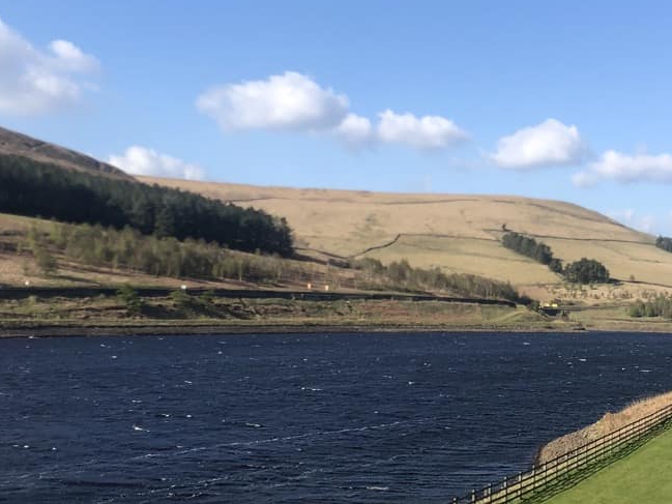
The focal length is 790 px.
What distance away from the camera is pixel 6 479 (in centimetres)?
5153

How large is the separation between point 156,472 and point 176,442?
9.82 m

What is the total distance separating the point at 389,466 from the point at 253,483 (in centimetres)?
1023

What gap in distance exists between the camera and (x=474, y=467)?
54.9 metres

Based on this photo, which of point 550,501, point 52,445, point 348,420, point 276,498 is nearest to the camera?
point 550,501

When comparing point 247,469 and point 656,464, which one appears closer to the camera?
point 656,464

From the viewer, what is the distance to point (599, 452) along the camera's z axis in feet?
148

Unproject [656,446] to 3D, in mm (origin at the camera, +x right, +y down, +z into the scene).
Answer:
(20259, 12351, 46981)

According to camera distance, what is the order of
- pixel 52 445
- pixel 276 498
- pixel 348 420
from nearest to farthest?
1. pixel 276 498
2. pixel 52 445
3. pixel 348 420

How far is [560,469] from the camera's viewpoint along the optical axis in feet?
137

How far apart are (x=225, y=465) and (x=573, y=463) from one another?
82.0 feet

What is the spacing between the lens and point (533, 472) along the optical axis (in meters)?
40.3

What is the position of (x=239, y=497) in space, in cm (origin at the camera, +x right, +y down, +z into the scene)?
(-570, 1482, 4747)

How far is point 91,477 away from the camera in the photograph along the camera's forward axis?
5228cm

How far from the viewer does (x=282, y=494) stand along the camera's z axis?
1891 inches

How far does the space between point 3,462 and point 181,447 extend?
12.0 meters

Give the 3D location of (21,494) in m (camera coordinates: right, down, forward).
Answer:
(-18.33, 14.42, 48.28)

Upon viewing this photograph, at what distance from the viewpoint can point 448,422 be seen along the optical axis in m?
72.7

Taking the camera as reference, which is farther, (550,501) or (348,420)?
(348,420)

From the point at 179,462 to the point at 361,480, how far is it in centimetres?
1372

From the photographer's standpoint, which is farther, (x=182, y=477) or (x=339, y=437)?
(x=339, y=437)

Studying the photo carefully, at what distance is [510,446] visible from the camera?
6216 centimetres

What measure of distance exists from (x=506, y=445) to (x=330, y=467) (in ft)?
53.1
